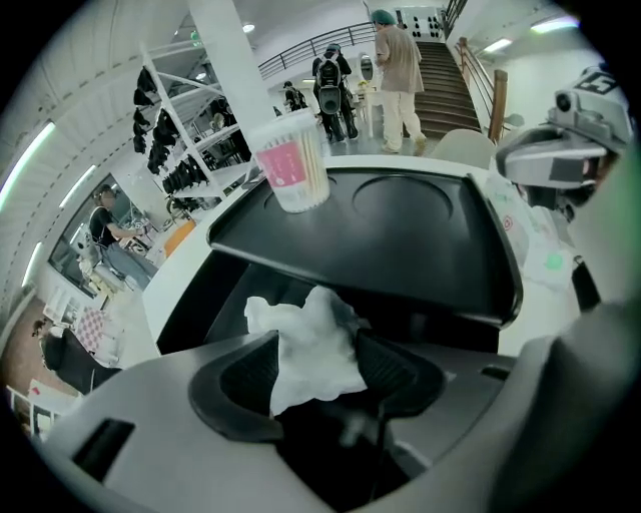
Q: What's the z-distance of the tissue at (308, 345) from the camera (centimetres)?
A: around 8.8 centimetres
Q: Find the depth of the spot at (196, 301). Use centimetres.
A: around 13.6 centimetres
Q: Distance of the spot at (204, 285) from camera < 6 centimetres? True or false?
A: false
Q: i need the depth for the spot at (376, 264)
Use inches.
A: around 3.3 inches
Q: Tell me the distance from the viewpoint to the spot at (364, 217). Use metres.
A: around 0.108 metres
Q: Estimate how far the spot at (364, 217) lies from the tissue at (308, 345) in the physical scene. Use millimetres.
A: around 97 millimetres
